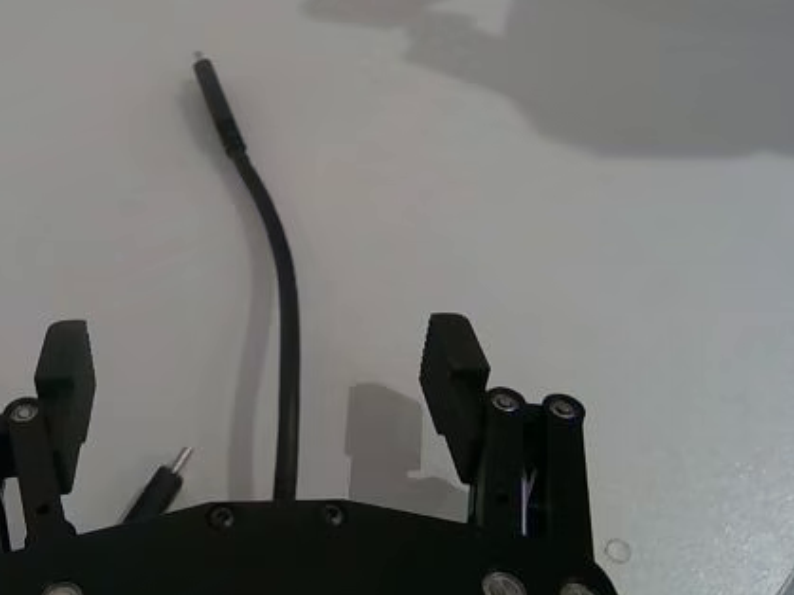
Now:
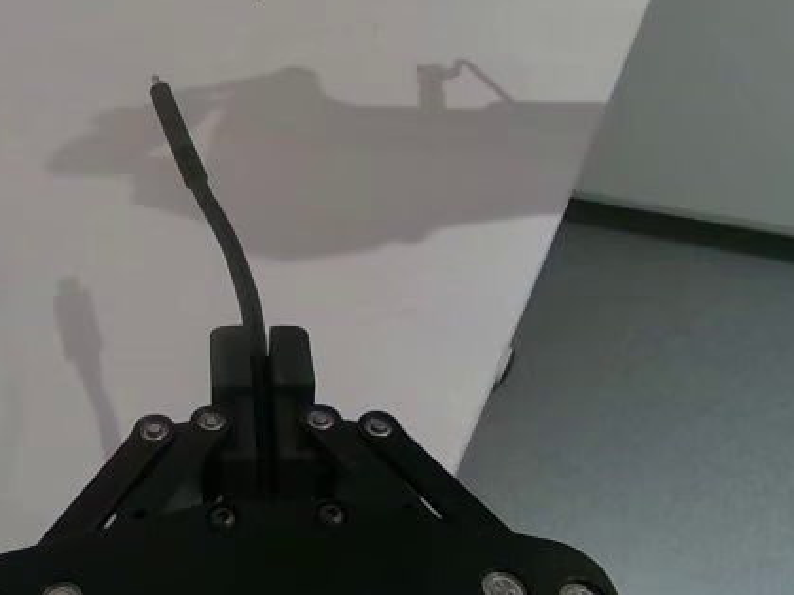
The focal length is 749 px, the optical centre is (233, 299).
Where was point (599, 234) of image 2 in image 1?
out of view
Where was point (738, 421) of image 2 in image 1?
out of view
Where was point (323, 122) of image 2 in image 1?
out of view
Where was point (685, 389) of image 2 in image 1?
out of view
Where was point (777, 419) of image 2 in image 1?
out of view
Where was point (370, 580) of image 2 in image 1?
on the gripper
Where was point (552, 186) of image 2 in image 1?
out of view
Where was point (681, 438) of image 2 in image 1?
out of view
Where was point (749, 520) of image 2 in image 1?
out of view
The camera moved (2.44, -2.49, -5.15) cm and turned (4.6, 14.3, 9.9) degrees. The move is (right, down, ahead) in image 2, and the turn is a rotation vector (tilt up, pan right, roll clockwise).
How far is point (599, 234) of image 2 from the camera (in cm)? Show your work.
Match in image 1: out of view, so can't triangulate
Estimated depth ≈ 140.0 cm
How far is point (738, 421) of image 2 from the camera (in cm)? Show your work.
Match in image 1: out of view, so can't triangulate
Estimated depth ≈ 113.9 cm
